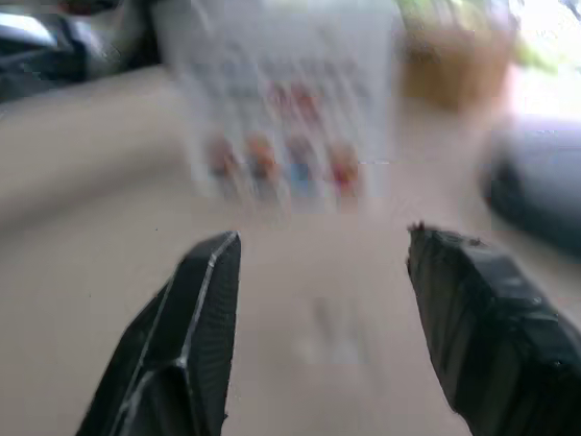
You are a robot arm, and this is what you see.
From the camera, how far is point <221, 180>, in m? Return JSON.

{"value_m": 0.341}

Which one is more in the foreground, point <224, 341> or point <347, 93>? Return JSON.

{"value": "point <224, 341>"}

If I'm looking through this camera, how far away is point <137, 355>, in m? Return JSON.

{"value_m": 0.062}

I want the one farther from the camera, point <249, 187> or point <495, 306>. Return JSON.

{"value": "point <249, 187>"}

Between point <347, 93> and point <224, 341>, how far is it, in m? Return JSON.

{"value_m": 0.260}

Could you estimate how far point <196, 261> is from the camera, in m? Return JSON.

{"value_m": 0.077}

